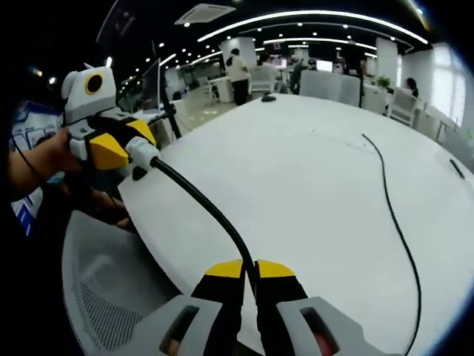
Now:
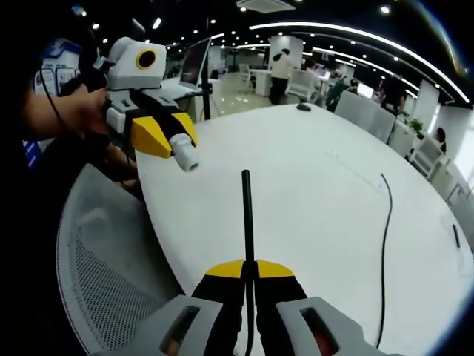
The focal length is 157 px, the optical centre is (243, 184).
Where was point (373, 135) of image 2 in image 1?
[344, 103]
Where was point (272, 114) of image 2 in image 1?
[238, 113]
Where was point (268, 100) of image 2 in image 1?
[235, 105]
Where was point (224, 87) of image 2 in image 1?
[190, 105]
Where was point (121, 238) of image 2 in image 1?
[121, 272]
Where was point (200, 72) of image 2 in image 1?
[158, 94]
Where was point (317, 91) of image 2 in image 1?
[279, 81]
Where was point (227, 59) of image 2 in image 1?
[185, 78]
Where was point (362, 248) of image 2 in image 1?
[368, 210]
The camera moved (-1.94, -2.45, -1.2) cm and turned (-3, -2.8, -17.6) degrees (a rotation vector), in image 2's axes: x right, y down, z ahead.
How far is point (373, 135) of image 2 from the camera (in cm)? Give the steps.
Match in image 1: (344, 103)
Lens distortion: too large to triangulate
Estimated depth ≈ 74.3 cm
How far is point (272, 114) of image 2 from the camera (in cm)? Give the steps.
Match in image 1: (238, 113)
Lens distortion: too large to triangulate
Estimated depth ≈ 74.8 cm
